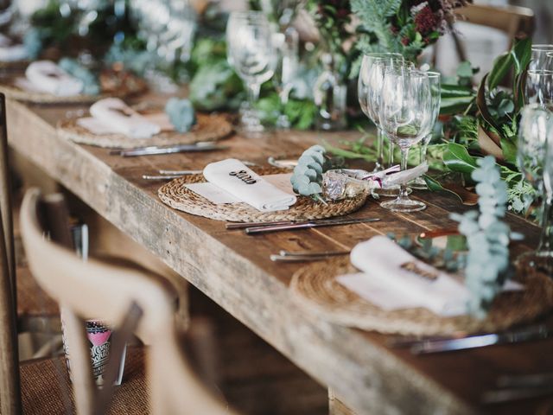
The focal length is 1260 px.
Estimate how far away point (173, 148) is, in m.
2.361
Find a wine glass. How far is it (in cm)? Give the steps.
Position in the image: (534, 170)
Endpoints: (534, 103), (539, 267)
Apparent span = √((539 − 534)² + (267 − 103)²) = 164 px
Actual span ≈ 21.8 cm
Depth = focal length × actual span / apparent span = 1260 × 21.8 / 164 = 167.5 cm
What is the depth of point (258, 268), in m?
1.707
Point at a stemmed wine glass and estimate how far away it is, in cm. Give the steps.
Position in the image: (404, 121)
Endpoints: (404, 66), (404, 211)
Apparent span = 211 − 66 = 145 px
Actual span ≈ 22.2 cm
Depth = focal length × actual span / apparent span = 1260 × 22.2 / 145 = 192.9 cm
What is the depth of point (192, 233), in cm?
188.1
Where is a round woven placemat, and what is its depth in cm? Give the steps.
Position in the image: (245, 210)
Endpoints: (159, 196), (358, 208)
Apparent span = √((358 − 159)² + (208 − 196)²) = 199 px
Actual span ≈ 30.2 cm
Depth = focal length × actual span / apparent span = 1260 × 30.2 / 199 = 191.2 cm
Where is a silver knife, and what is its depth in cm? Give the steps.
Position in the image: (483, 340)
Endpoints: (410, 348), (550, 331)
Apparent span = √((550 − 410)² + (348 − 331)²) = 141 px
Actual span ≈ 16.9 cm
Depth = focal length × actual span / apparent span = 1260 × 16.9 / 141 = 151.0 cm
